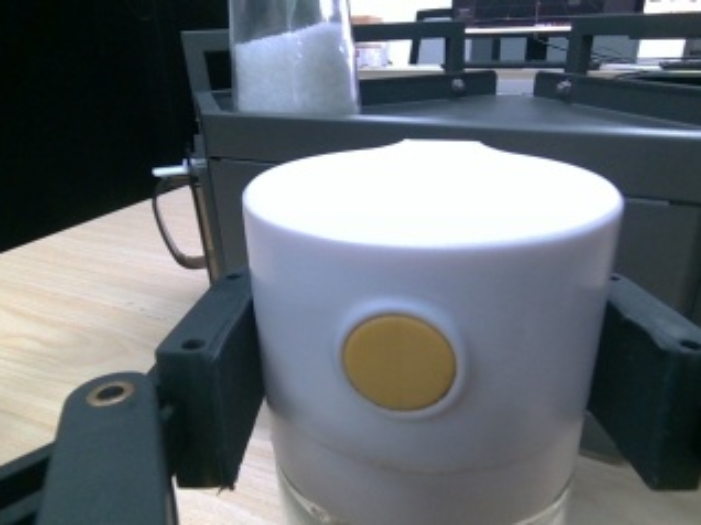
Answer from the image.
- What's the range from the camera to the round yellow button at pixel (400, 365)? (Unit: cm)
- 6.3 cm
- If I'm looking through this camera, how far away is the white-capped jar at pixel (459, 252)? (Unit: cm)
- 5.7 cm
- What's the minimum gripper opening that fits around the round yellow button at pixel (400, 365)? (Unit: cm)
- 1.5 cm
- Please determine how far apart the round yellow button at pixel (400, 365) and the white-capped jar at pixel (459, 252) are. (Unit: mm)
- 17 mm
